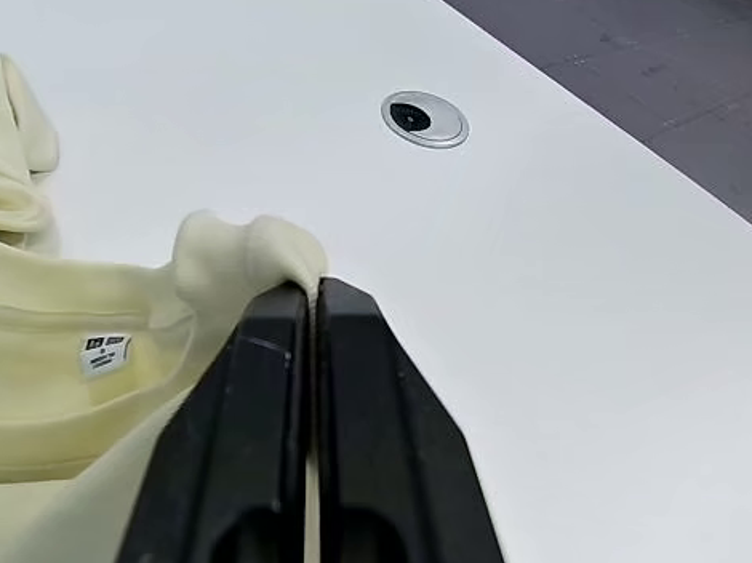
### Depth reading at the neck label at pixel x=106, y=354? Round it.
7 inches

